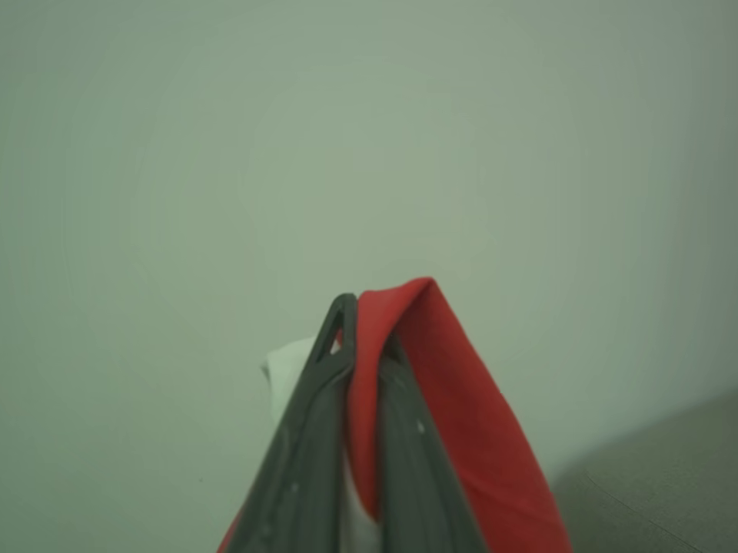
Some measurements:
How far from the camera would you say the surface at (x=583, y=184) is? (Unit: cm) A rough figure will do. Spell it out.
fifty-five centimetres

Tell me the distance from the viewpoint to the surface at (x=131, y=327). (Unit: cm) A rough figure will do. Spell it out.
thirty-eight centimetres

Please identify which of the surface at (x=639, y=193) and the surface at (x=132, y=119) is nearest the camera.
the surface at (x=132, y=119)

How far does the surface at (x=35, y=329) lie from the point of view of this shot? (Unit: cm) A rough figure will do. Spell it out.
thirty-five centimetres

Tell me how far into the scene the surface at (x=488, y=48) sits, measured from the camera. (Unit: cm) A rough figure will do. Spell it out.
forty-eight centimetres

